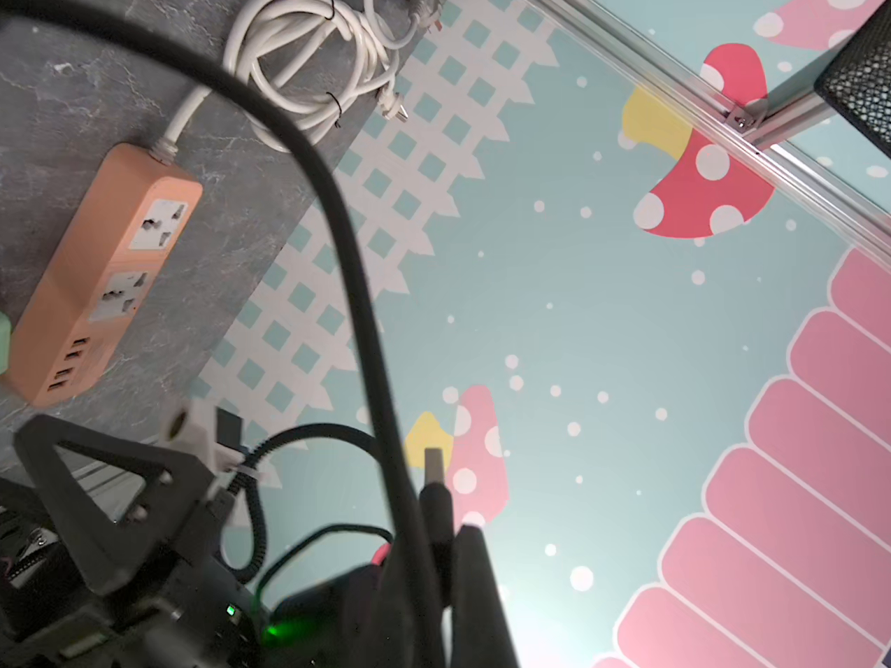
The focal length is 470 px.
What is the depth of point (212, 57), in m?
0.29
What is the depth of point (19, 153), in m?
0.22
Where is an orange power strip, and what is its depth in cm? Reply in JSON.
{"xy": [140, 201], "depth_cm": 26.4}
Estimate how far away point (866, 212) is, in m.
0.62
